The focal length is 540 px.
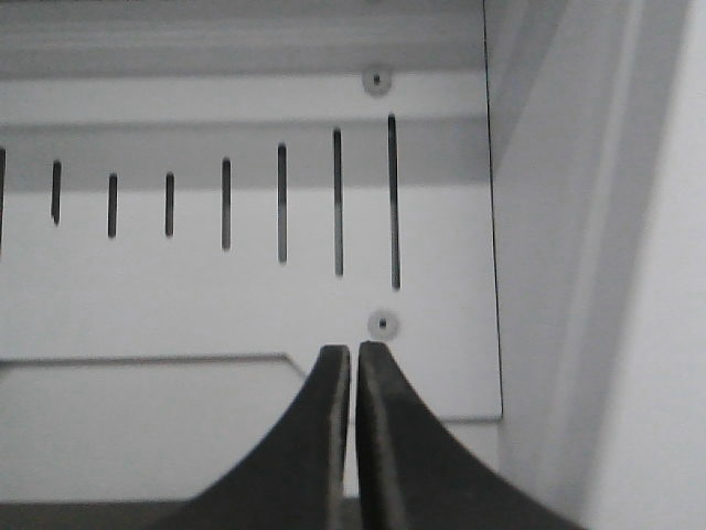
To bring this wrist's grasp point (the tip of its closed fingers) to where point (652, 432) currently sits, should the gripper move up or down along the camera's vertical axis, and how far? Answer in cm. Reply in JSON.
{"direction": "down", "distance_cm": 13.3}

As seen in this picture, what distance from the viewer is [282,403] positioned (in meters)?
0.95

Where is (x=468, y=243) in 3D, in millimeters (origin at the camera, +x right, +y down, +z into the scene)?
(208, -9, 977)

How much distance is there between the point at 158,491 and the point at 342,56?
83.7 centimetres

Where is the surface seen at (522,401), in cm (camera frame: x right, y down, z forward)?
(25.4, 22.8, 81.9)

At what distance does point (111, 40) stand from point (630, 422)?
1027 millimetres

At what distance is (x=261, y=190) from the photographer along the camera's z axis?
0.99 metres

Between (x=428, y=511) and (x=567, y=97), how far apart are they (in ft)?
2.17

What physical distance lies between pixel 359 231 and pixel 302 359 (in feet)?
0.81

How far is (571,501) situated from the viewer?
64.7 centimetres

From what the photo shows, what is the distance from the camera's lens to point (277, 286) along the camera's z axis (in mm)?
970

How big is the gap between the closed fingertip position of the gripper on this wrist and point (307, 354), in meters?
0.85

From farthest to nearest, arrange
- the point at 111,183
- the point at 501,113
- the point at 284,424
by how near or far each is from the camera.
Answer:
1. the point at 111,183
2. the point at 501,113
3. the point at 284,424

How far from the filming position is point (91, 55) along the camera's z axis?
1020 mm

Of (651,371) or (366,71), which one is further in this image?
(366,71)

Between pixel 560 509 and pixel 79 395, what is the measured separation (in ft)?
2.54

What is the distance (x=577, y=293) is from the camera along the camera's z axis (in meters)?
0.62

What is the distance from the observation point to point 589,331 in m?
0.59

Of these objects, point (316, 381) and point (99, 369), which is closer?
point (316, 381)

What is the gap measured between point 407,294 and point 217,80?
525 millimetres

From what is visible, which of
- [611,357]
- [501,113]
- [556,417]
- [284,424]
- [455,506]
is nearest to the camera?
[455,506]

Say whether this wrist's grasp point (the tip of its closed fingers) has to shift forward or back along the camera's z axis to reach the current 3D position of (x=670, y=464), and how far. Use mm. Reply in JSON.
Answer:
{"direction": "forward", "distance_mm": 355}

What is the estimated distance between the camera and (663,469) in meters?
0.48

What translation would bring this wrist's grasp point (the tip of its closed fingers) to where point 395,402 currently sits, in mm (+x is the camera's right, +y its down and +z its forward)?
(7, -4, -29)

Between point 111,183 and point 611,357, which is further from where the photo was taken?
point 111,183

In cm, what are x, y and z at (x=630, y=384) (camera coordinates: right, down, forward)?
(25.6, 12.5, 50.8)

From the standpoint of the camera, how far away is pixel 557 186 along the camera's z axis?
2.210 ft
